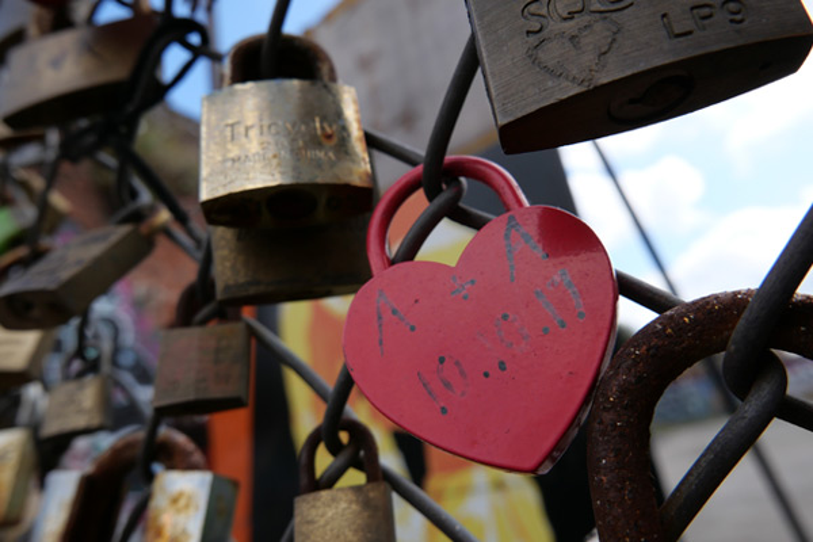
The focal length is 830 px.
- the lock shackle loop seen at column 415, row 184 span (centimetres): 3
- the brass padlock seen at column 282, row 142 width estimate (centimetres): 4
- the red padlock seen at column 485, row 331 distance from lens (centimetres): 14
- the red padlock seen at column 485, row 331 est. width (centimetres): 5
